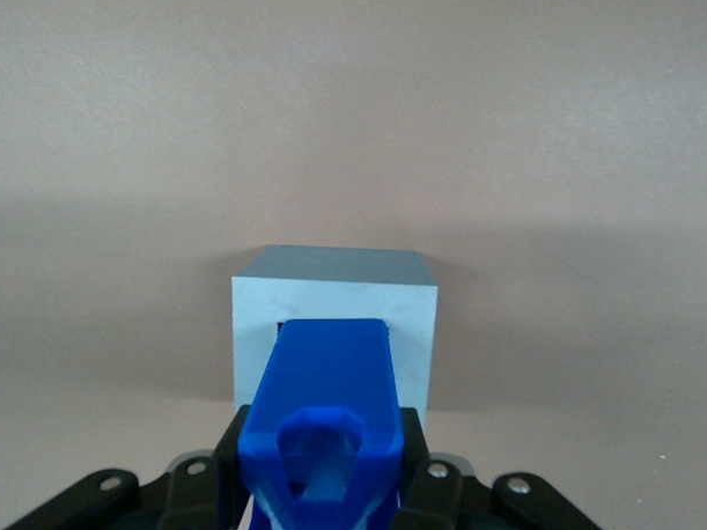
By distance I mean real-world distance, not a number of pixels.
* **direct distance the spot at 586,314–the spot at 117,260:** 29.2 cm
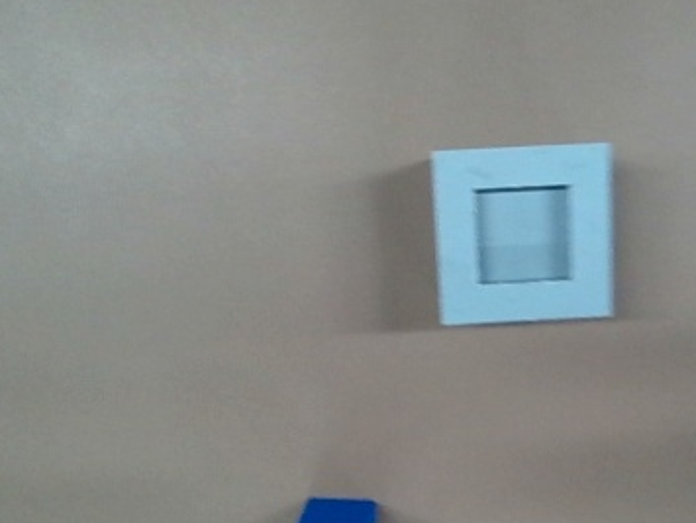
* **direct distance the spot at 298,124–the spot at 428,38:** 9.2 cm
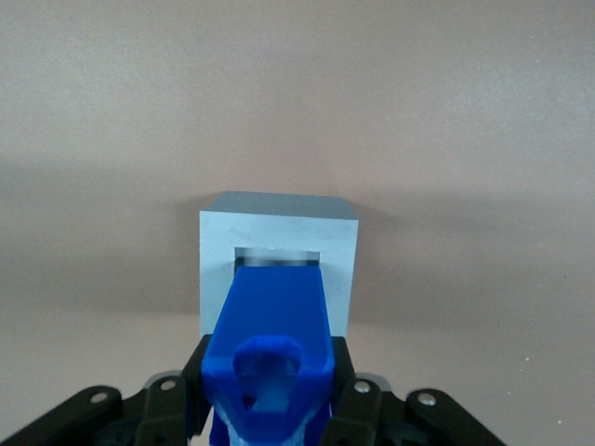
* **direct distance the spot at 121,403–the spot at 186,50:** 23.1 cm
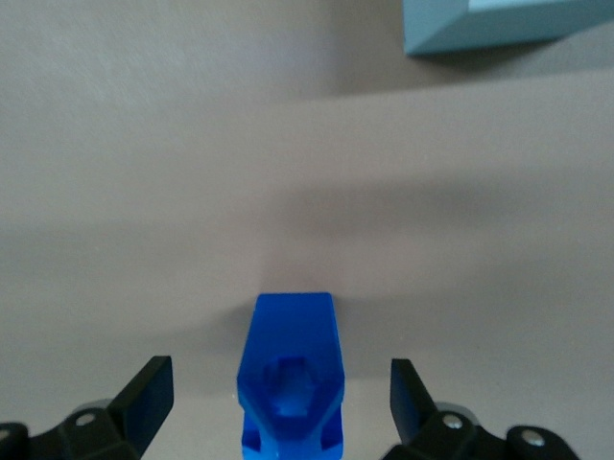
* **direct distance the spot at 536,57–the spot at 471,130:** 4.9 cm
